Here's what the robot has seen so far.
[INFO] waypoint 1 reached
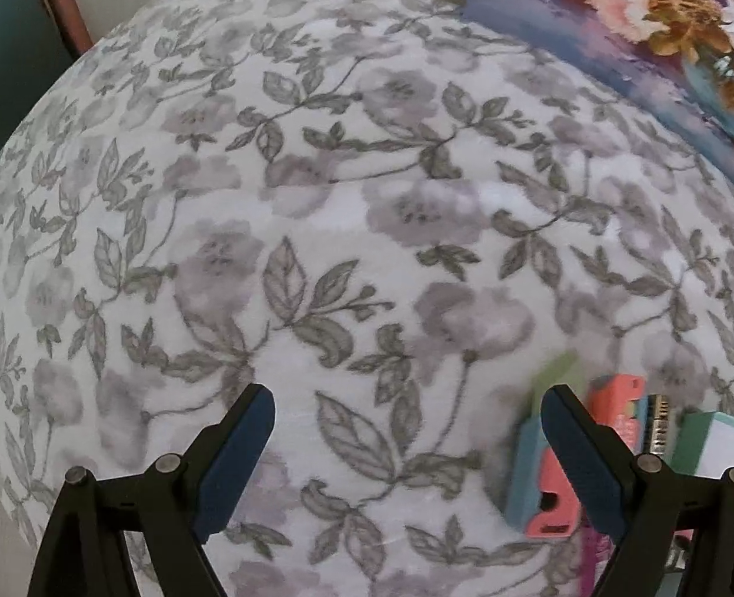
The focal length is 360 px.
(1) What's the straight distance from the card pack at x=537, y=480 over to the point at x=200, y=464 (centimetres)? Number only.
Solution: 15.8
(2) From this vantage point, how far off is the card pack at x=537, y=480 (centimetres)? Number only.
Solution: 15.2
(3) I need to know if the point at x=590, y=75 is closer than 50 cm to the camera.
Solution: Yes
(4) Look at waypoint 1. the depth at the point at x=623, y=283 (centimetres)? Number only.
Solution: 20.0
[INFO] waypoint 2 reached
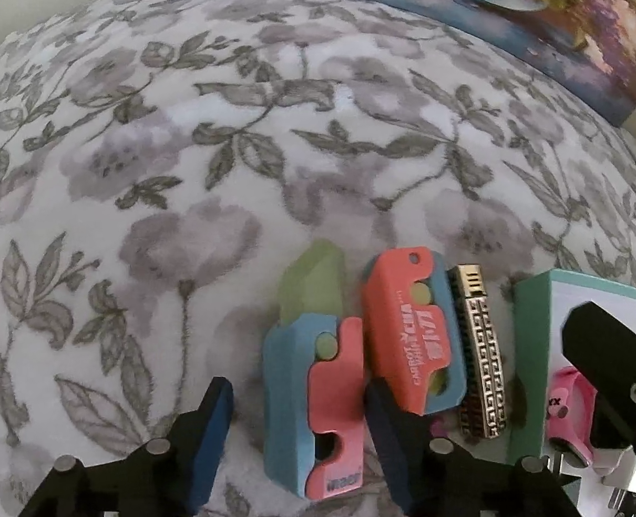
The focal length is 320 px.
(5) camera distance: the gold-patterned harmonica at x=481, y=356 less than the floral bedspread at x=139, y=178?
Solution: Yes
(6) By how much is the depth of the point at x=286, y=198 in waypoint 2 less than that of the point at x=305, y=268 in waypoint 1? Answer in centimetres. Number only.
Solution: 5.1
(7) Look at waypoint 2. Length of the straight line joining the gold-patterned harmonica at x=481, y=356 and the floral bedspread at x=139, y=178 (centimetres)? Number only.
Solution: 19.1
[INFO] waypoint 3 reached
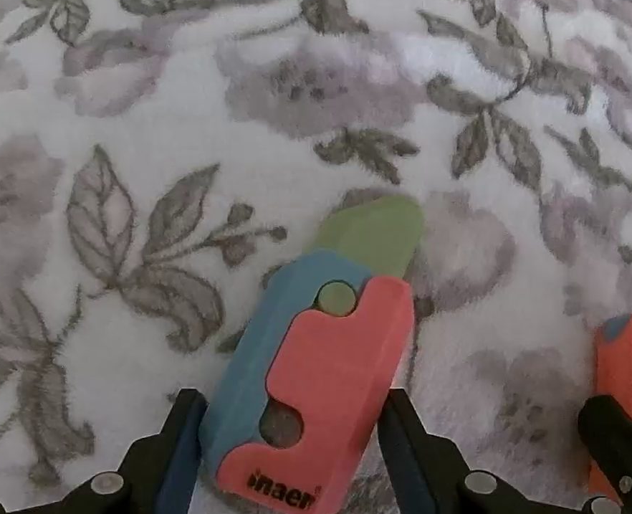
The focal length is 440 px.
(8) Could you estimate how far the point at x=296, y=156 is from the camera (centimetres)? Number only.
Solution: 15.2
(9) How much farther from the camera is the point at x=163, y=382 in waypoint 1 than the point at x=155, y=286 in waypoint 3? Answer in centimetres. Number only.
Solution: 5.6
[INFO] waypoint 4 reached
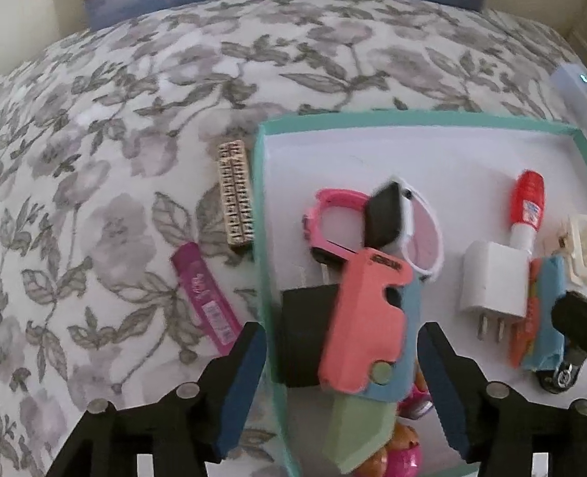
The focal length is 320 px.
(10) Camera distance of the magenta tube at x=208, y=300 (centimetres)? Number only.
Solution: 18.3
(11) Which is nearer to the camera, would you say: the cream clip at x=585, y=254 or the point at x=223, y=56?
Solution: cream clip at x=585, y=254
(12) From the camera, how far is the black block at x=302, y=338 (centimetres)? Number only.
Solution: 15.2
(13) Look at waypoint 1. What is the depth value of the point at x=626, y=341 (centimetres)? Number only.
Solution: 18.9
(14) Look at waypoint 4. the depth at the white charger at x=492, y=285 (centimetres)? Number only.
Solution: 15.4
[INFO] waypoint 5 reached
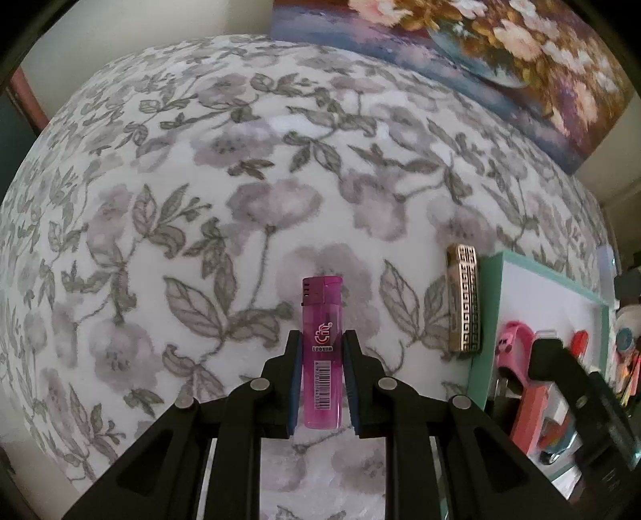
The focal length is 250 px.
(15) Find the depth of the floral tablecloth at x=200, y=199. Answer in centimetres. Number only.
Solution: 16.9
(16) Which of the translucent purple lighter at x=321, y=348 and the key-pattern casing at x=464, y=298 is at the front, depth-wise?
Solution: translucent purple lighter
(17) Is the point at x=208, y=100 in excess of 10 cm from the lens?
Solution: Yes
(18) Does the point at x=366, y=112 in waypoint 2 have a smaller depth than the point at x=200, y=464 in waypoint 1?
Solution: No
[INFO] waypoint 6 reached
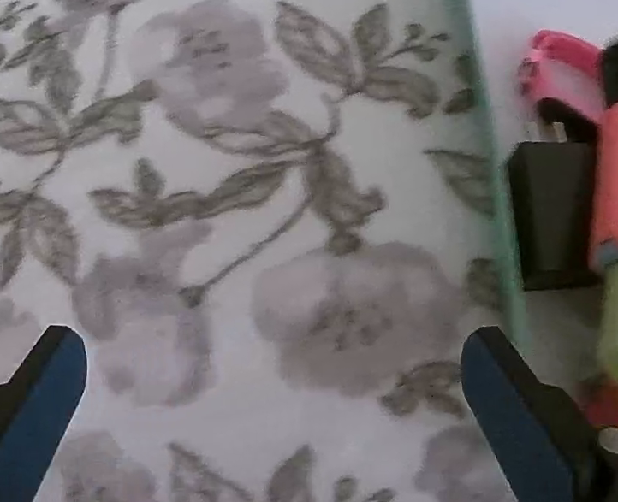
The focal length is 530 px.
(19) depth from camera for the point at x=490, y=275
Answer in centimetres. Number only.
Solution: 19.8
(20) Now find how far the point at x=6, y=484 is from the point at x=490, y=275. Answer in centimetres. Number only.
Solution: 17.7
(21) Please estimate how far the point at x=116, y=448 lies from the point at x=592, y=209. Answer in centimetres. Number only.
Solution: 19.6
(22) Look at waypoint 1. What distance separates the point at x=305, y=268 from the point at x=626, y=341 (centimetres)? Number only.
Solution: 20.9
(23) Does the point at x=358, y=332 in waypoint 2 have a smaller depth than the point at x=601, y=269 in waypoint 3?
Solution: Yes
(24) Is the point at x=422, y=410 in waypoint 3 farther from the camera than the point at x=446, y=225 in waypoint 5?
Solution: No
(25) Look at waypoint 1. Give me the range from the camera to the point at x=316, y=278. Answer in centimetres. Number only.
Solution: 20.7
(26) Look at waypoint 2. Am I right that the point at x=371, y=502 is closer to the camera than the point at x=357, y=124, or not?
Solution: Yes
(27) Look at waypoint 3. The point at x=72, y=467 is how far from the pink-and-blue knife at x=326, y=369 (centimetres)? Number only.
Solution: 8.9
